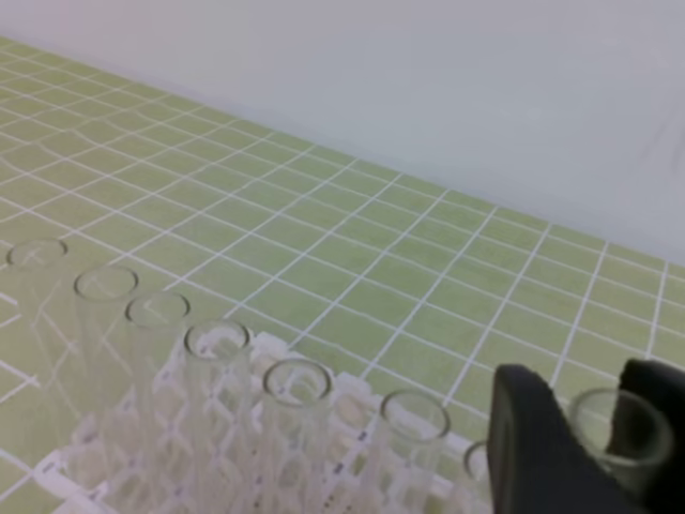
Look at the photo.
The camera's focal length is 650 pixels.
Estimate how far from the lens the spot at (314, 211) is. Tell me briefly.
Roughly 20.8 in from the viewpoint.
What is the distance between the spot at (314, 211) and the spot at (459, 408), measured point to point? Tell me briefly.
Just about 9.0 in.
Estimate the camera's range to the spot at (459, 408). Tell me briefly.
Looks like 14.1 in.
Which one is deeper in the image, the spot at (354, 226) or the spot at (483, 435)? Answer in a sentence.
It would be the spot at (354, 226).
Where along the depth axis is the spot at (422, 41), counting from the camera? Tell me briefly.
About 21.8 in from the camera.
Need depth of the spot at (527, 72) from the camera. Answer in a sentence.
It's roughly 20.7 in from the lens.
